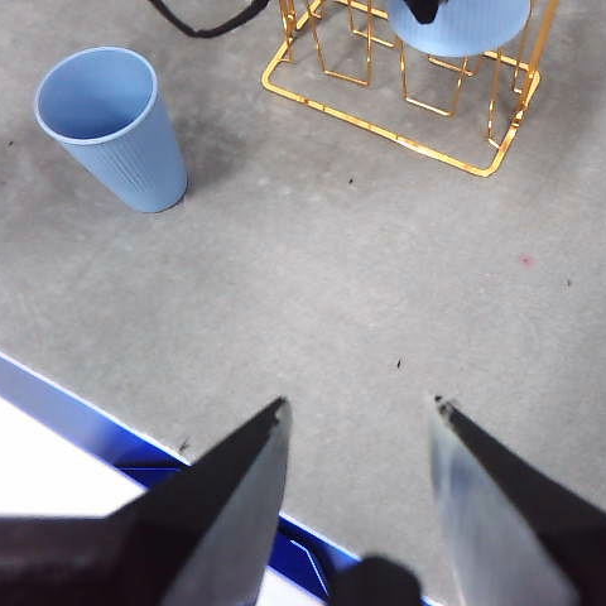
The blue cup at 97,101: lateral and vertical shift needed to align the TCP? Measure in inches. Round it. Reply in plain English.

8in to the left and 2in up should do it.

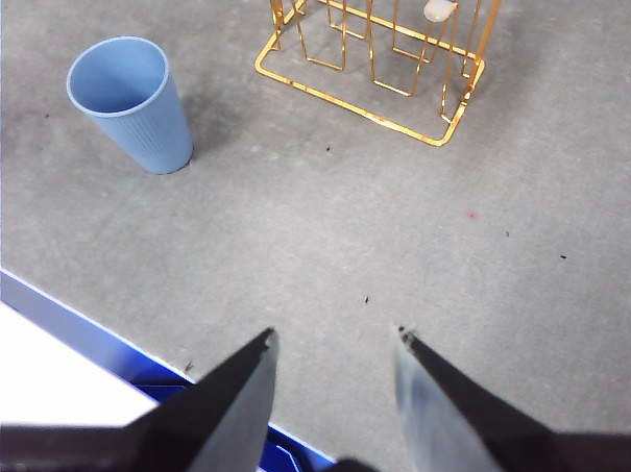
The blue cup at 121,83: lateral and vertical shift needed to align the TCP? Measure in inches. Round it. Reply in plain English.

8in to the left and 2in up should do it.

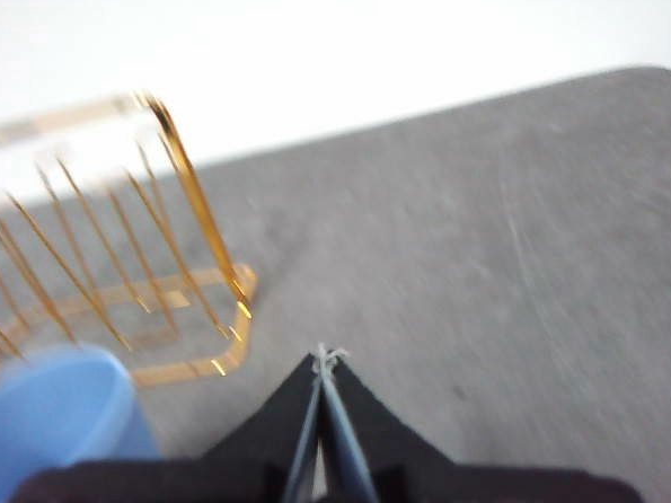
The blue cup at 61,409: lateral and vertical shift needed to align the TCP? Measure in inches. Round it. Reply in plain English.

5in to the left and 3in down should do it.

